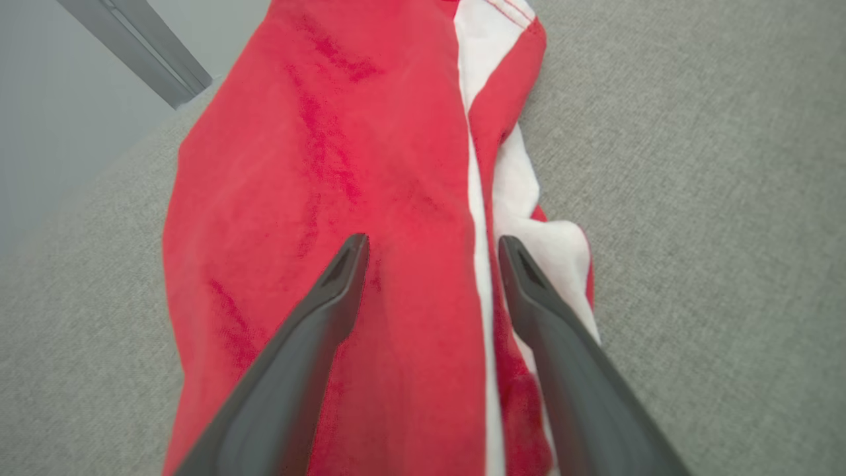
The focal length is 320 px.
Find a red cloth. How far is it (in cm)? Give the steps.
Location: (317, 166)
Edges: (162, 238), (587, 238)
Span in pixels = 587 − 162 = 425 px
Real span ≈ 15.8 cm
Distance = focal length × real span / span in pixels = 320 × 15.8 / 425 = 11.9 cm
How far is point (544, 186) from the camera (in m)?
0.142
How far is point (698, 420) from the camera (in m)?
0.099
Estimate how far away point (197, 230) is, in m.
0.116
